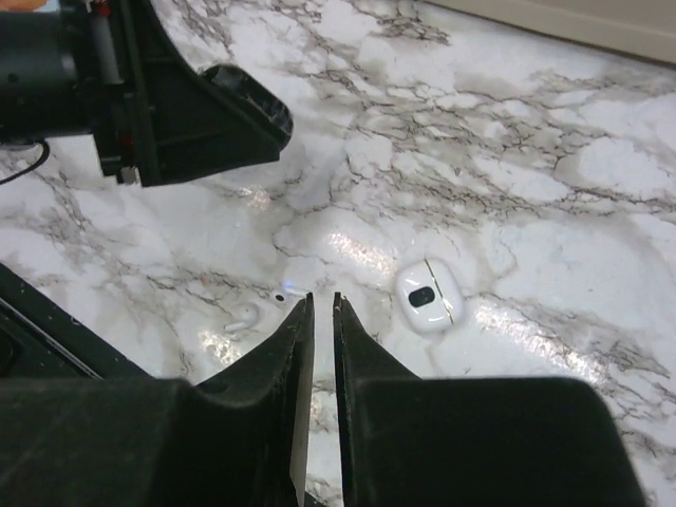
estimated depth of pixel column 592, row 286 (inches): 12
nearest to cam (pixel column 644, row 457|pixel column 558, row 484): pixel column 558, row 484
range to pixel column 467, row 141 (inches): 13
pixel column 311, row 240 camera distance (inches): 14
